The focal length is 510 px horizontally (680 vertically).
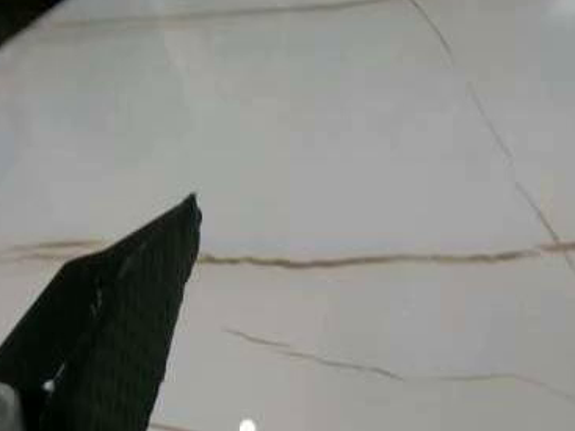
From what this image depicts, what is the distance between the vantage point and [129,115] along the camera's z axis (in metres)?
0.55

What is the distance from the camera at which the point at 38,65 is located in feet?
2.47

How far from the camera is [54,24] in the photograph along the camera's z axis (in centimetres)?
86.0

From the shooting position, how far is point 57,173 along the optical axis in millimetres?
523

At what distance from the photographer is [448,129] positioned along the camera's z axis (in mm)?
351

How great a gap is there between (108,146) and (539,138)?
0.40m

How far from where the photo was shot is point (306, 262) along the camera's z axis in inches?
12.71

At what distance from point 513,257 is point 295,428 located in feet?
0.44

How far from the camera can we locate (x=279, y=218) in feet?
1.18

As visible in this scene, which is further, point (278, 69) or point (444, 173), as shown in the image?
point (278, 69)

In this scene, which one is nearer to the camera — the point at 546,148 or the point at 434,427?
the point at 434,427

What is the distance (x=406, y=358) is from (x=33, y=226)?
35.9 cm

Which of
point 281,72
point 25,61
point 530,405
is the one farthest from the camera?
point 25,61

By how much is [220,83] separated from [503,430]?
38.6 cm

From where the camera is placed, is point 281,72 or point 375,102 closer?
point 375,102

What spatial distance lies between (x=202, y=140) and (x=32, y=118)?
282mm

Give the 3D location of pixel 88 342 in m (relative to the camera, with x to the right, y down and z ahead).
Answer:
(-0.029, 0.014, 0.079)

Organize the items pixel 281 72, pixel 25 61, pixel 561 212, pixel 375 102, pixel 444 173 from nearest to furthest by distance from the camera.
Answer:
pixel 561 212, pixel 444 173, pixel 375 102, pixel 281 72, pixel 25 61

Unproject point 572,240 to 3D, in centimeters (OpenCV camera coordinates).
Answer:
(15.5, 1.0, 25.7)

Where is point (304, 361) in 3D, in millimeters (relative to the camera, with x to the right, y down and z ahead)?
(10, 59, 279)

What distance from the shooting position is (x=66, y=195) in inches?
19.29

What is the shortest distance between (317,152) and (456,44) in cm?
14.2

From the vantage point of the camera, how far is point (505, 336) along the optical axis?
0.24m
